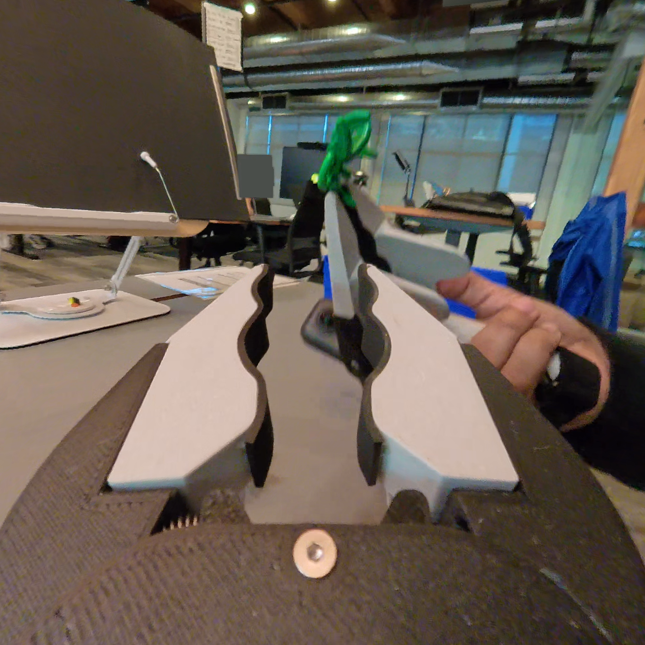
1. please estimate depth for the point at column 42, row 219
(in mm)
361 millimeters
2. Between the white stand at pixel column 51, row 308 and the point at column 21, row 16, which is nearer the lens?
The point at column 21, row 16
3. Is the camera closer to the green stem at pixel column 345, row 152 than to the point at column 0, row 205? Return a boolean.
True
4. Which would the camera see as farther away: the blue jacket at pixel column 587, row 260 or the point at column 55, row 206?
The blue jacket at pixel column 587, row 260
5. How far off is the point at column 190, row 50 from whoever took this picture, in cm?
52.5 centimeters
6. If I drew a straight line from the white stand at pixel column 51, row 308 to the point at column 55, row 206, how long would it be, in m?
0.159 meters
